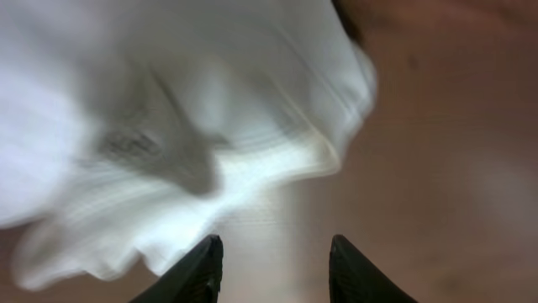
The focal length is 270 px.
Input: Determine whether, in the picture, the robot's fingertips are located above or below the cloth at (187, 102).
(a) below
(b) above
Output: (a)
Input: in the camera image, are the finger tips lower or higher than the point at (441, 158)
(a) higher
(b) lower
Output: (b)
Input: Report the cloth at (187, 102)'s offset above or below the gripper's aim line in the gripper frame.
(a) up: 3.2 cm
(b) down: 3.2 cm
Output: (a)
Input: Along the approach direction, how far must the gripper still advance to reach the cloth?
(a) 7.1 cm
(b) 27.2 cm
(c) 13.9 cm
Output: (a)
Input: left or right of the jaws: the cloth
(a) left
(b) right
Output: (a)
